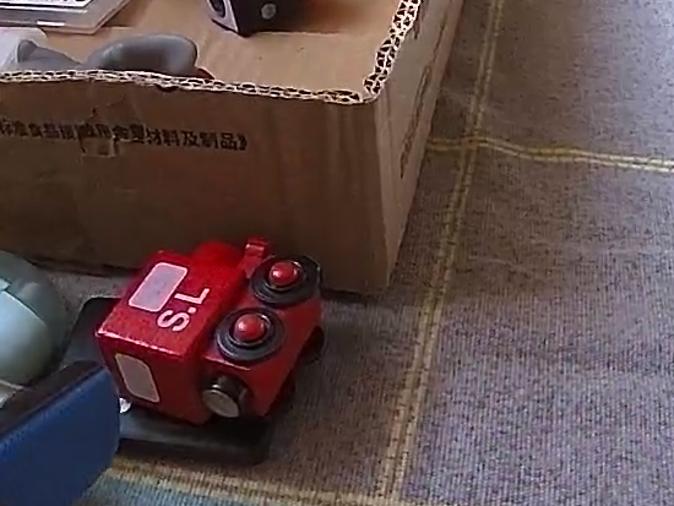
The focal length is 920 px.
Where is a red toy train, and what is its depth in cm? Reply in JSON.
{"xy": [204, 339], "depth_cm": 22.8}
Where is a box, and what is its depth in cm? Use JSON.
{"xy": [299, 146], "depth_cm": 24.5}
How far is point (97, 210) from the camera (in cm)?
27.3
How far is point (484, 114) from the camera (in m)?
0.36
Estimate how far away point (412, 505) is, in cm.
22.9
